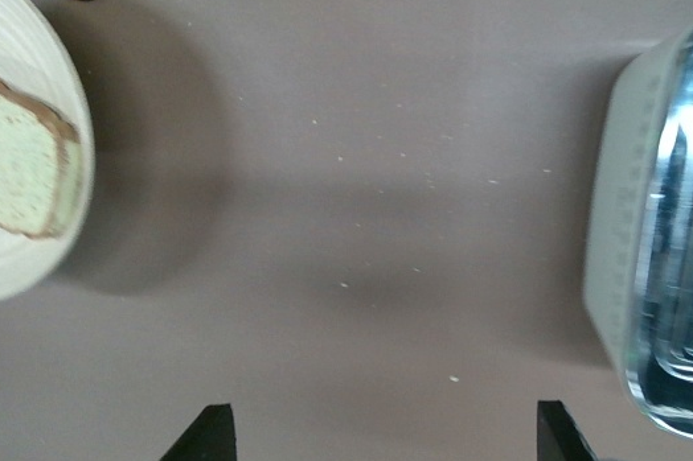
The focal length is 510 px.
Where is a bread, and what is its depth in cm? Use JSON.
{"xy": [36, 144], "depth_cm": 50.5}
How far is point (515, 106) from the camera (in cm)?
44.8
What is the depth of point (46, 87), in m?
0.484
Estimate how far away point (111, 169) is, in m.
0.523
